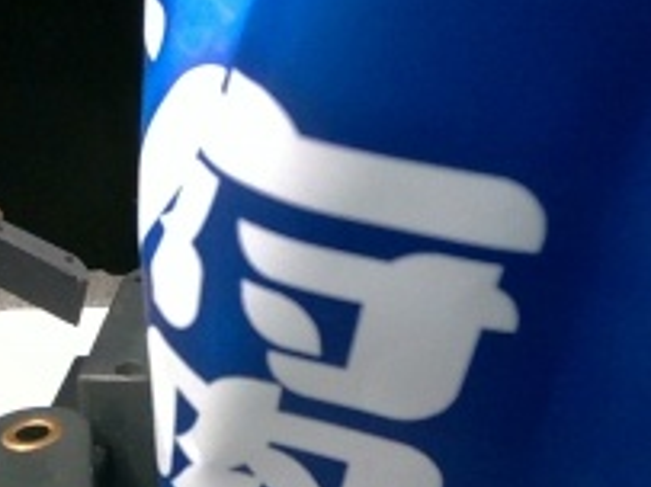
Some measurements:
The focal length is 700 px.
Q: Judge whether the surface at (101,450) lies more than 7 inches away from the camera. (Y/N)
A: N.
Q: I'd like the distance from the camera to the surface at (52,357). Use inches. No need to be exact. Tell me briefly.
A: 14 inches or so.
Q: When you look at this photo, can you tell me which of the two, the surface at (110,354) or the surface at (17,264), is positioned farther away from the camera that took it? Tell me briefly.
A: That would be the surface at (17,264).
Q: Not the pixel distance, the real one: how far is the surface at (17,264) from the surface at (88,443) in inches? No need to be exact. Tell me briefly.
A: Close to 7 inches.
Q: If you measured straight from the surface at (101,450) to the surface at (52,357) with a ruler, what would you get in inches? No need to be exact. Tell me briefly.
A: 12 inches or so.
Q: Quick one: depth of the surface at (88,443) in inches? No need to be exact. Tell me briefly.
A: The surface at (88,443) sits about 3 inches away.
